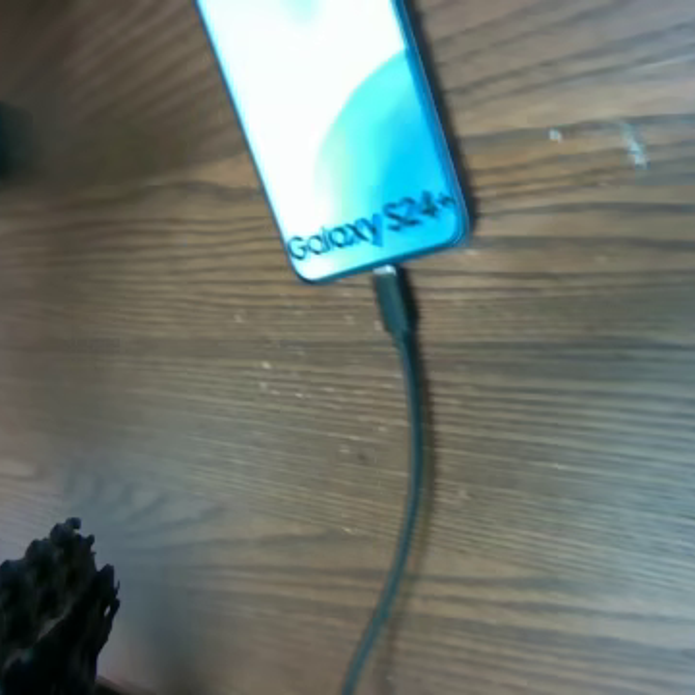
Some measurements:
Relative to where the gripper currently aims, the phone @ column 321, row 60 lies 0.034 m left and 0.071 m up.
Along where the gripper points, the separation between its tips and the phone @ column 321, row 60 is 0.139 m.
